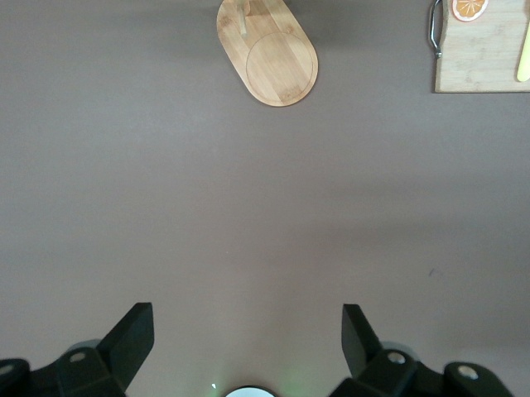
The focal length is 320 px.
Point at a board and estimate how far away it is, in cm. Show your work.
Location: (271, 53)
Edges: (234, 66), (300, 27)
Span in the image = sqrt((300 - 234)^2 + (66 - 27)^2) = 77 px
Actual span ≈ 13.6 cm
Depth = focal length * actual span / span in the image = 320 * 13.6 / 77 = 56.5 cm
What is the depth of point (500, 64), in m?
0.564
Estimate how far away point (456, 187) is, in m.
0.619
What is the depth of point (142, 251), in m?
0.650
